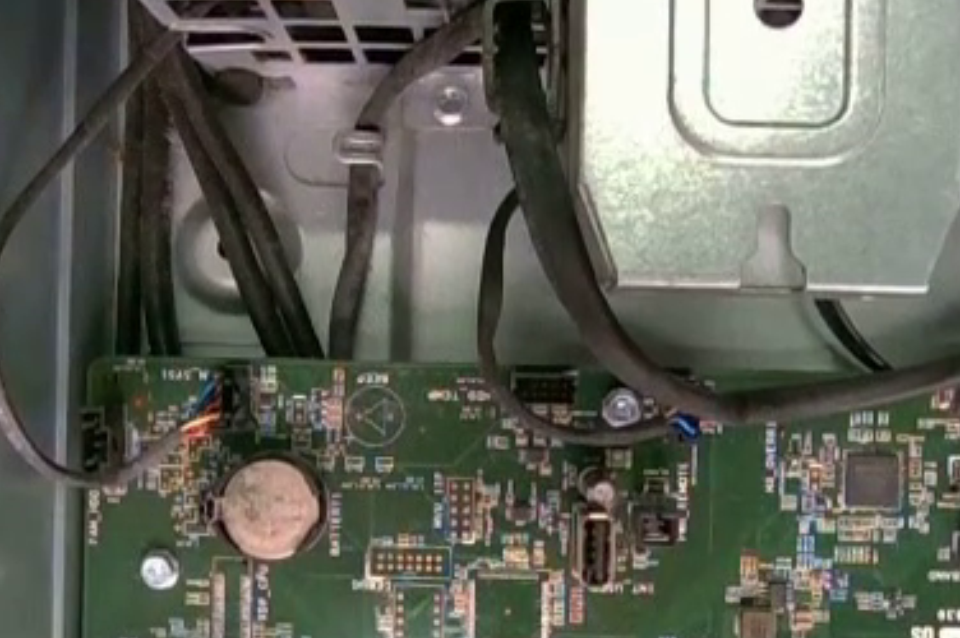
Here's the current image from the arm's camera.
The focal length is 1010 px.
the green motherboard range from camera (cm)	21
the round coin battery distance from viewpoint (cm)	20
the round coin battery real width (cm)	2
